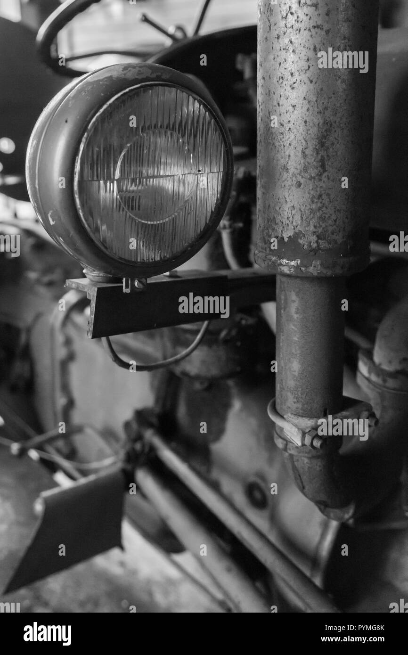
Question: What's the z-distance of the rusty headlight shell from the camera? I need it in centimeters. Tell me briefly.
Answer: 79 cm from the camera.

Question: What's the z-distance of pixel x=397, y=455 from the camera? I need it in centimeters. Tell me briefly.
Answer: 97 cm from the camera.

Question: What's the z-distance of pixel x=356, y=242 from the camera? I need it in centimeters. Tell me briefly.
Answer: 82 cm from the camera.

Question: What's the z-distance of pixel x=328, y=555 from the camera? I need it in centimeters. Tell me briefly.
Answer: 101 cm from the camera.

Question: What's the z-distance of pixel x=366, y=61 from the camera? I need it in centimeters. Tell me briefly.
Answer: 79 cm from the camera.

